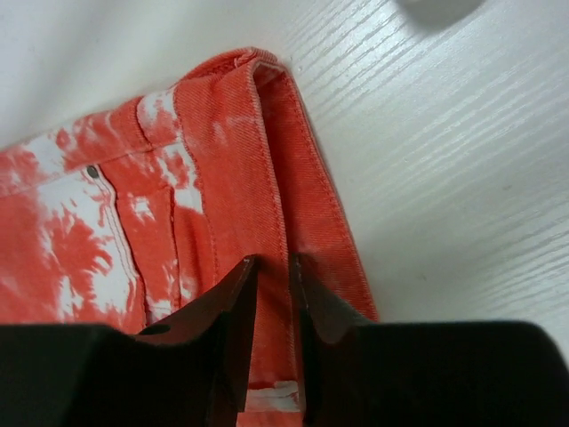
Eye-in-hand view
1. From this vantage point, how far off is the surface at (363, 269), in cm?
15 centimeters, roughly.
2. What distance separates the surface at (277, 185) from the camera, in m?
Estimated at 0.14 meters.
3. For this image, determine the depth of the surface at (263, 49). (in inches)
Depth: 5 inches.
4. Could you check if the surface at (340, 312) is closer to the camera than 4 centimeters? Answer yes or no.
no
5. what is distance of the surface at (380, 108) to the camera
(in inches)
Depth: 5 inches.
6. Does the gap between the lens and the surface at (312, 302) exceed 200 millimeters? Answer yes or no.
no
